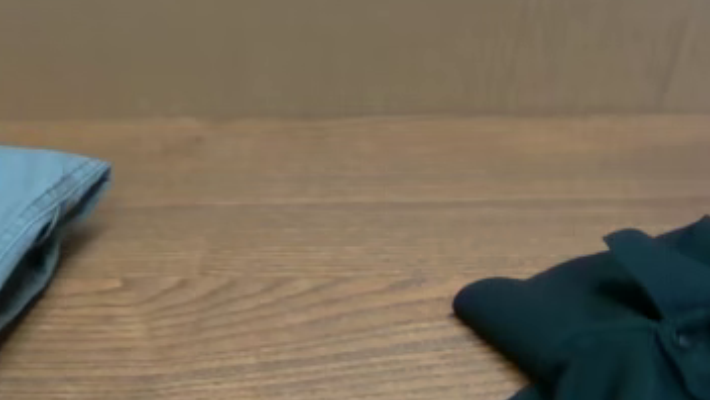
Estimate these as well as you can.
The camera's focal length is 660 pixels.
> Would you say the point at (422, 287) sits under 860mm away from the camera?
yes
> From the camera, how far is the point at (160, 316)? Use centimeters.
36.3
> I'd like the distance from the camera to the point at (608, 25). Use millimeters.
606
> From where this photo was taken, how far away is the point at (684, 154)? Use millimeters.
582
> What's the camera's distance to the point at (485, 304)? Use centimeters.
37.3
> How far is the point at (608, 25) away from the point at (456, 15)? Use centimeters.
13.4
